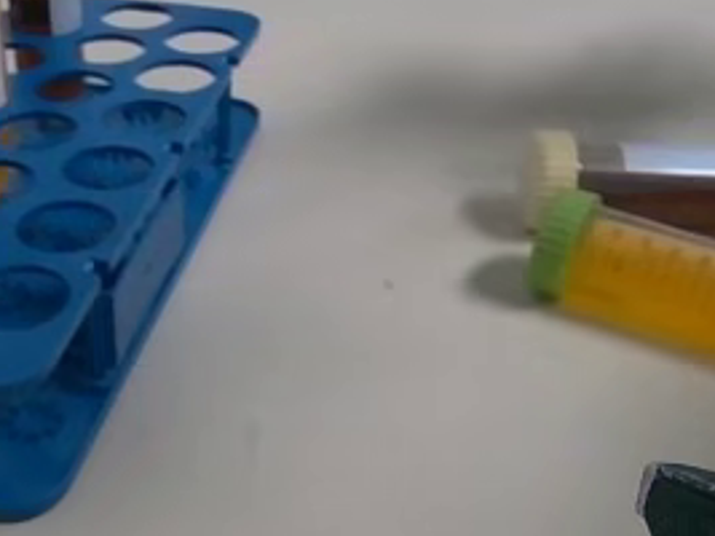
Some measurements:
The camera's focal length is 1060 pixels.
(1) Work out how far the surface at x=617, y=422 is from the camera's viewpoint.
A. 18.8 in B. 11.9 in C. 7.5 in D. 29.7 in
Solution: B
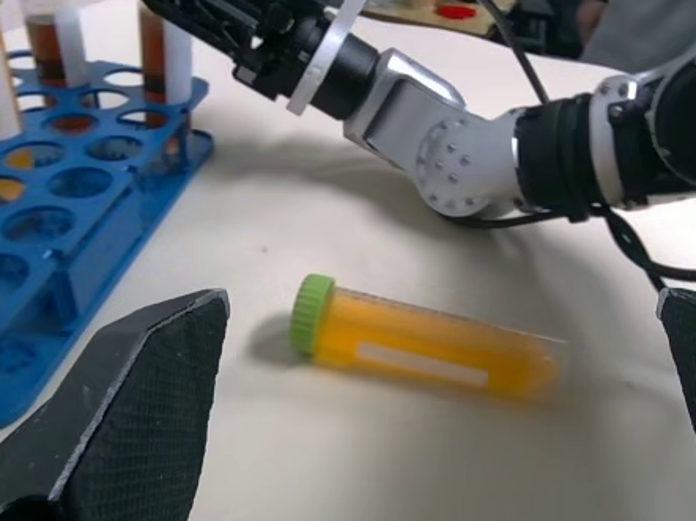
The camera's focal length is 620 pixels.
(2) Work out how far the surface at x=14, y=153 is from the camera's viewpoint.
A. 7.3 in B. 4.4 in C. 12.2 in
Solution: C
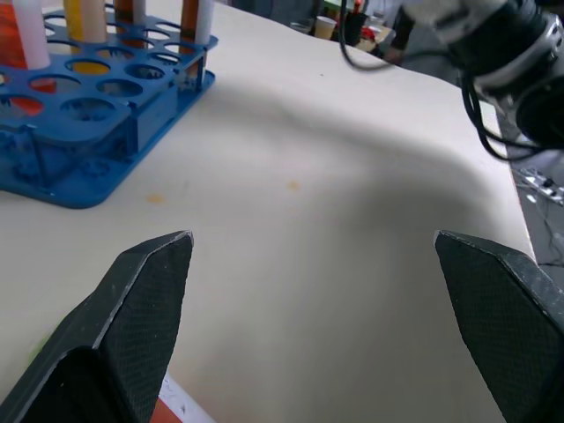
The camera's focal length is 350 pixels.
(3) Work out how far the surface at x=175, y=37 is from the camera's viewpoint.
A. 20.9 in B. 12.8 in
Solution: B
